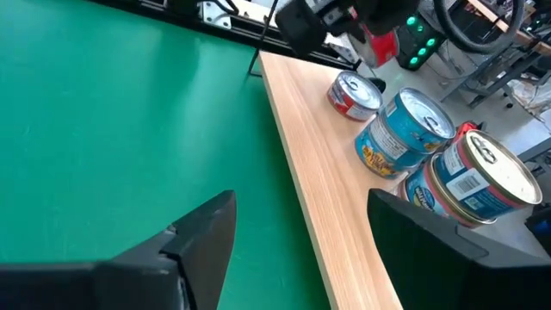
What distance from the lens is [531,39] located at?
98.65 inches

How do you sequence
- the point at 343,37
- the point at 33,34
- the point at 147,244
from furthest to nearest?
the point at 343,37 > the point at 33,34 > the point at 147,244

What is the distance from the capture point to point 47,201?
0.819ft

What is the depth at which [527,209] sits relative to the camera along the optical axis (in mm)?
2312

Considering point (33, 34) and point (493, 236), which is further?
point (493, 236)

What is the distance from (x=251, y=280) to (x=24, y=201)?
0.709 feet

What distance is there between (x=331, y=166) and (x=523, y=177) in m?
0.191

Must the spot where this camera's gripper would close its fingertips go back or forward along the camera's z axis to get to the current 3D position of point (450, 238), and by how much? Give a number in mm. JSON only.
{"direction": "back", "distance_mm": 43}

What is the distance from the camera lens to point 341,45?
674 mm

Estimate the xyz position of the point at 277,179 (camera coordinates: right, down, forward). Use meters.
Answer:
(0.002, 0.033, 0.371)

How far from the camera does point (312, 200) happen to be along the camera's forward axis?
0.312 metres

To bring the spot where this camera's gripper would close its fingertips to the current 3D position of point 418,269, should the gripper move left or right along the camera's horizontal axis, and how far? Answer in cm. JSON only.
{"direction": "right", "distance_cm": 2.8}

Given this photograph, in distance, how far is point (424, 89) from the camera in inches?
115.23

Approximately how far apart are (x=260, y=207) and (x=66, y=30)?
36.1cm

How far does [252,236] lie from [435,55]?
373.8cm

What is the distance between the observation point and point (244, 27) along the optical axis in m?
0.553

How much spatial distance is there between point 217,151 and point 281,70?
0.175m

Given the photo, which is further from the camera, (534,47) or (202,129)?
(534,47)

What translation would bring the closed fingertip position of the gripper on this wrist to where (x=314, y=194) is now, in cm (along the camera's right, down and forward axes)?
(3.3, 2.7, 20.9)

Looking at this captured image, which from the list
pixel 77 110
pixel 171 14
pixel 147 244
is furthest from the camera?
pixel 171 14

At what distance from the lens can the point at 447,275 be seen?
0.209 ft

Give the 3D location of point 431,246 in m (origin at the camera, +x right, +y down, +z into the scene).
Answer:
(0.039, 0.023, 0.069)

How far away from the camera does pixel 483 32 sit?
269.1cm

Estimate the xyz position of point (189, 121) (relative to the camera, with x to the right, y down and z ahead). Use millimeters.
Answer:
(-114, -43, 370)

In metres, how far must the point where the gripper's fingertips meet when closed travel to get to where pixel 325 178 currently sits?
0.235

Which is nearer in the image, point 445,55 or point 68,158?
point 68,158

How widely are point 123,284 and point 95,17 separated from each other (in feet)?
1.671
